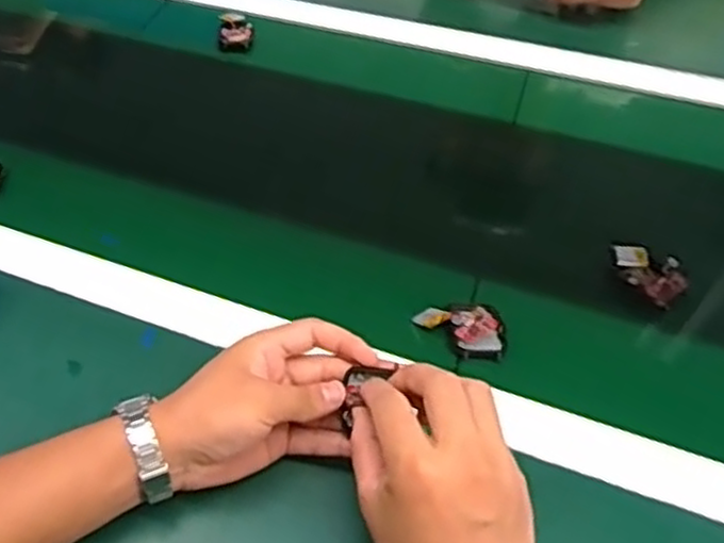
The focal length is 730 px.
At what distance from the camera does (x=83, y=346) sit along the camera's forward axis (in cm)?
49.4

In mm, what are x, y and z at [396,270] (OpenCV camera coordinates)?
(23, -1, 639)

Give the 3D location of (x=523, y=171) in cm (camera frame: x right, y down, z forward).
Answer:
(23.4, -15.6, 121.6)

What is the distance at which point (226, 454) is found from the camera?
40.8cm

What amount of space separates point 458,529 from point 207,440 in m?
0.13

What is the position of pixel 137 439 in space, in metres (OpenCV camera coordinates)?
(-0.127, 0.095, 0.397)

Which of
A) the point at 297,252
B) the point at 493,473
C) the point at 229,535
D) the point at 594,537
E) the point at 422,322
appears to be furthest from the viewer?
the point at 297,252

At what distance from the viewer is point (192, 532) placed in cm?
42.6

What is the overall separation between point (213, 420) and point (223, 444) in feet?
0.05

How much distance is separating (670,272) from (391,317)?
0.20m

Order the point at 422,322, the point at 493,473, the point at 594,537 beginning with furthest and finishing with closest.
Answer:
the point at 422,322 → the point at 594,537 → the point at 493,473

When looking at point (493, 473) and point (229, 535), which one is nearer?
point (493, 473)

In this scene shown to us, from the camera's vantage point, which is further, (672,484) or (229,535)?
(672,484)

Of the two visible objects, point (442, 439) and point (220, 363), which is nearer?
point (442, 439)

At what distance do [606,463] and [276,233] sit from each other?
0.934ft

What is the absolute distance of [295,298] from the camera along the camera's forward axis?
24.40 inches

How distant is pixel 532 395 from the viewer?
1.805 feet

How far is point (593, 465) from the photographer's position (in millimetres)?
513

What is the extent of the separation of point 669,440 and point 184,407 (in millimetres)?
326

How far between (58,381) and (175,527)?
134 mm

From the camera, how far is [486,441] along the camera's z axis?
384 mm

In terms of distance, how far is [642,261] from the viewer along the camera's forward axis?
0.61m

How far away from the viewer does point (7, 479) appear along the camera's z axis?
362 millimetres
